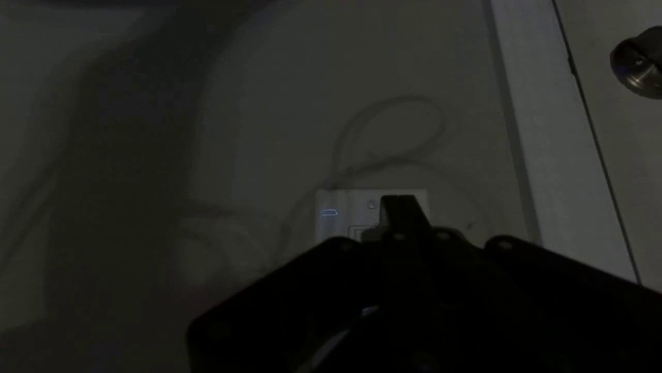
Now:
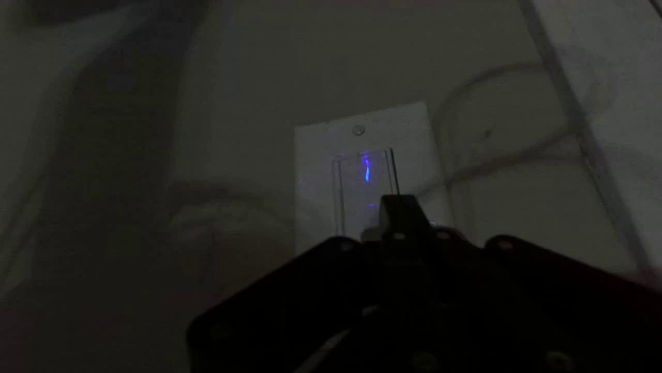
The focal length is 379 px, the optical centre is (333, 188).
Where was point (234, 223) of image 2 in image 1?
[257, 270]
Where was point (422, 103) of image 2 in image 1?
[424, 191]
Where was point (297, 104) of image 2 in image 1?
[318, 166]
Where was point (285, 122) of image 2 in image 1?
[307, 181]
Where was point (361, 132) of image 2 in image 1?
[374, 207]
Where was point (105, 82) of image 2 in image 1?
[117, 91]
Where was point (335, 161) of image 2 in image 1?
[351, 230]
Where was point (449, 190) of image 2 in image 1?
hidden
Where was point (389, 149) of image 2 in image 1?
hidden
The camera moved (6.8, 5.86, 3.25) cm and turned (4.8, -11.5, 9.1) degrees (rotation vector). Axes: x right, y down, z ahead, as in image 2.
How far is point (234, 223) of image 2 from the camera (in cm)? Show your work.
Match in image 1: (257, 270)
Lens distortion: small
Corrected for the turn = (257, 270) rotated by (-4.8, 11.5, -9.1) degrees = (349, 307)
Parallax in x = 349 - 234 = 115 px
Pixels from centre = 349 - 333 = 16 px
Depth = (focal length × move right - pixels from centre × move ahead) / parallax = (379 × 6.8 - 16 × 3.25) / 115 = (2577.2 - 52) / 115 = 2525.2 / 115 = 22.0 cm
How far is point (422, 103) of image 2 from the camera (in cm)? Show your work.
Match in image 1: (424, 191)
Lens distortion: small
Corrected for the turn = (424, 191) rotated by (-4.8, 11.5, -9.1) degrees = (512, 202)
Parallax in y = 202 - 103 = 99 px
Pixels from centre = 202 - 188 = 14 px
Depth = (focal length × move down - pixels from centre × move ahead) / parallax = (379 × 5.86 - 14 × 3.25) / 99 = (2220.94 - 45.5) / 99 = 2175.44 / 99 = 22.0 cm
